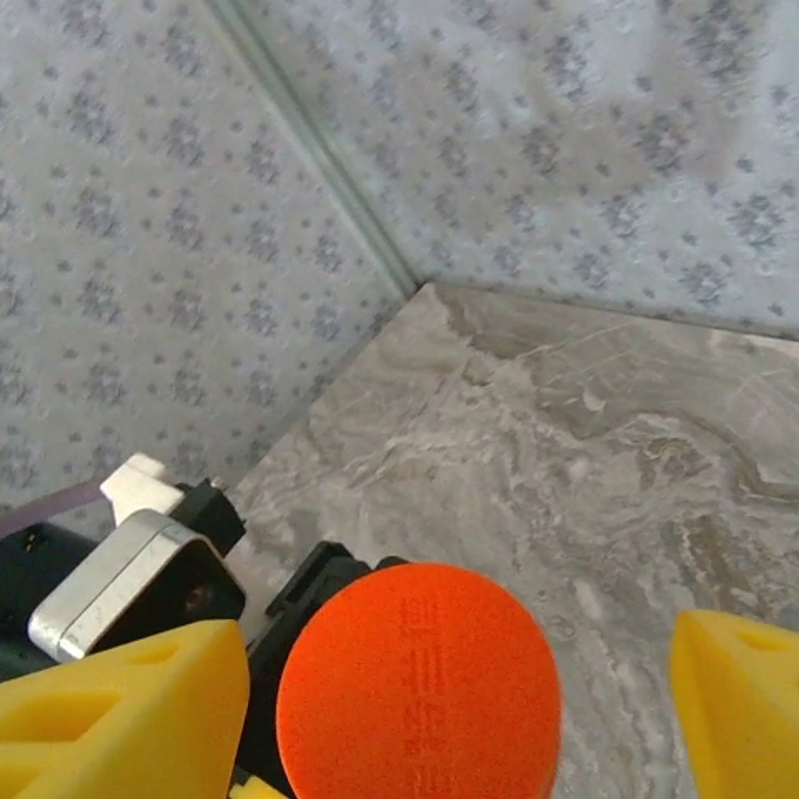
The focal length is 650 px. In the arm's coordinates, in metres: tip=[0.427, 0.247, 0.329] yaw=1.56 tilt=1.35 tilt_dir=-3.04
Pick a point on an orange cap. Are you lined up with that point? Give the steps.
Orange cap: at (420, 691)
Going straight down, the gripper lands at: (525, 718)
Error right in the picture ≈ -0.015 m
Error up in the picture ≈ 0.005 m
Picture right, in the arm's axes = (cos(yaw), sin(yaw)) = (cos(1.56), sin(1.56)) = (0.011, 1.000)
Picture up, in the arm's axes = (-sin(yaw), cos(yaw)) = (-1.000, 0.011)
Move = error right × picture right + error up × picture up = -0.015 × (0.011, 1.000) + 0.005 × (-1.000, 0.011) = (-0.005, -0.015) m
Goal = tip + move = (0.427, 0.247) + (-0.005, -0.015) = (0.422, 0.232) m
Distance to move = √((-0.005)² + (-0.015)²) = 0.016 m
Lined up (within 0.02 m)? 0.016 < 0.02, so yes
